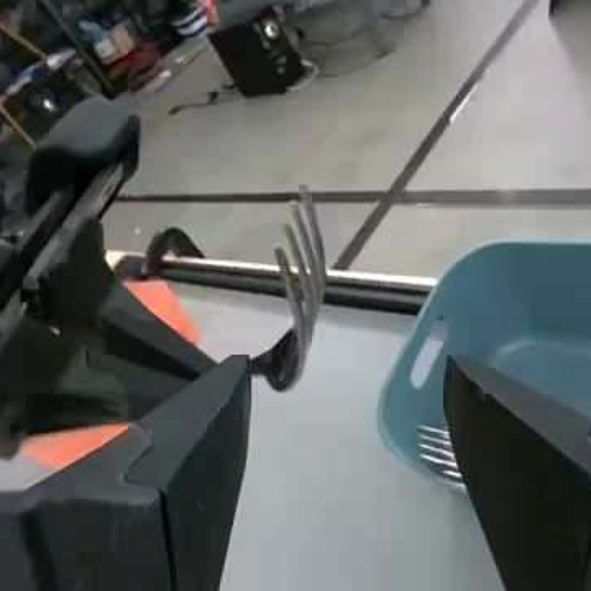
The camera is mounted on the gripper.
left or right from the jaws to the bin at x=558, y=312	right
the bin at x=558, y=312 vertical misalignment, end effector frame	down: 7.0 cm
